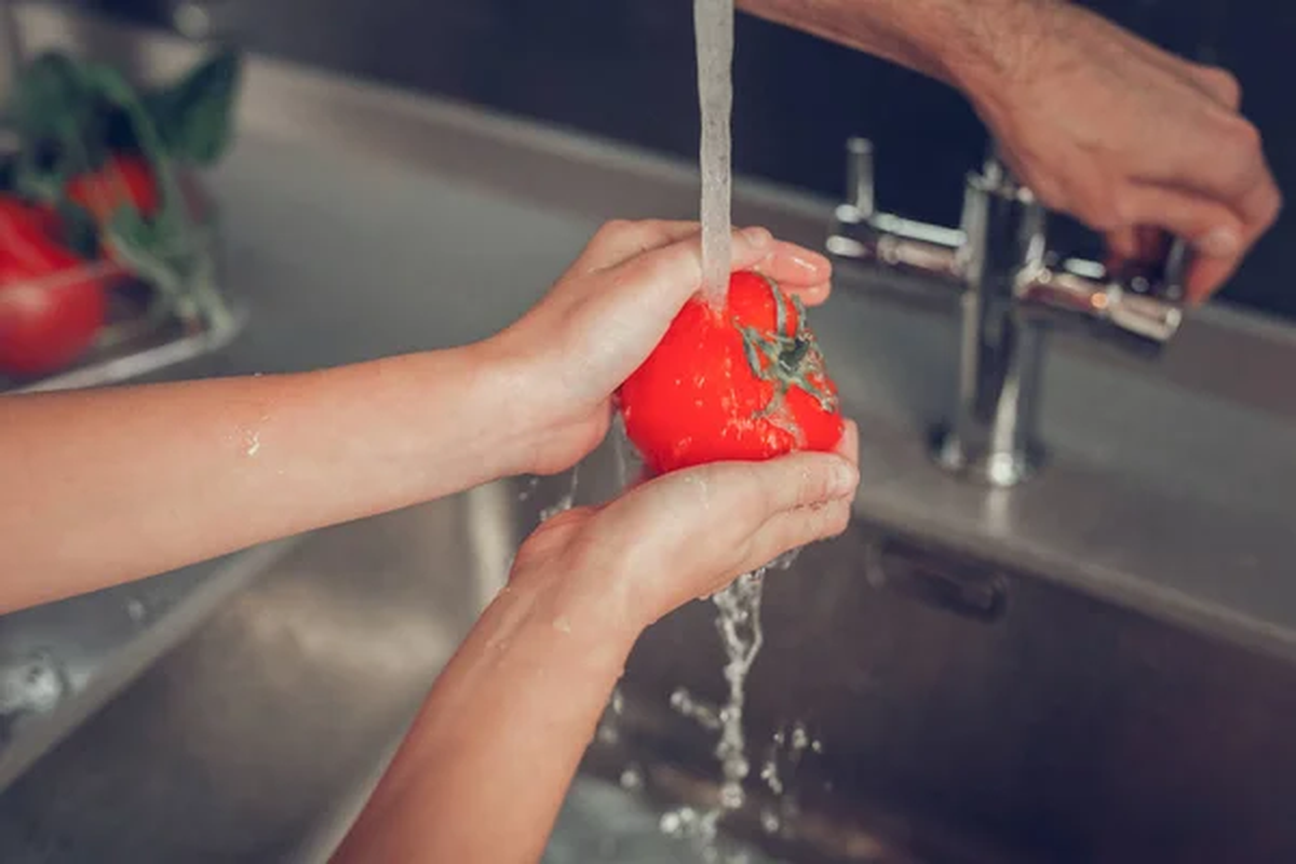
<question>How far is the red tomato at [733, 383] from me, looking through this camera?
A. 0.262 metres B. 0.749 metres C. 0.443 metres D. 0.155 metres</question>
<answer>B</answer>
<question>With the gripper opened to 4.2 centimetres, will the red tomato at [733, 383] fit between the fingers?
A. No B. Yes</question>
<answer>A</answer>
